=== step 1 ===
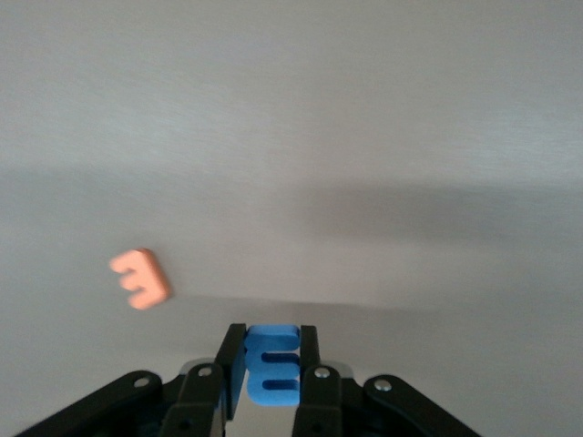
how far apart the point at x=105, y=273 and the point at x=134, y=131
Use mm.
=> 85
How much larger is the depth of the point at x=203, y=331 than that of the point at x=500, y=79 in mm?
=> 30
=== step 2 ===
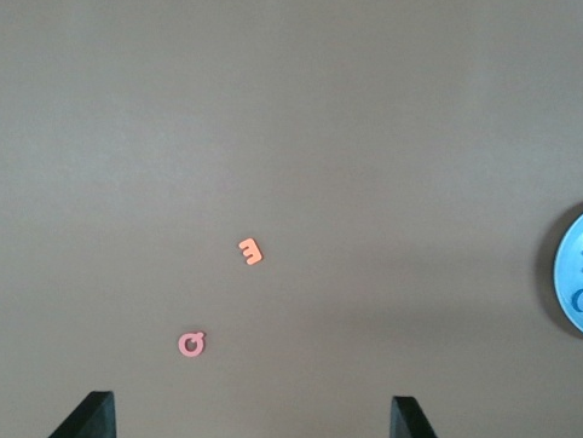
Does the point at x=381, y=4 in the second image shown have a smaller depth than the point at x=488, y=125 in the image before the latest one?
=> No
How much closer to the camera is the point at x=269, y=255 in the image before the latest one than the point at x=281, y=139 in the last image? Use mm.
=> 422
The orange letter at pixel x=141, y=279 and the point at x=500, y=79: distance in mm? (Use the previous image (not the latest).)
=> 218
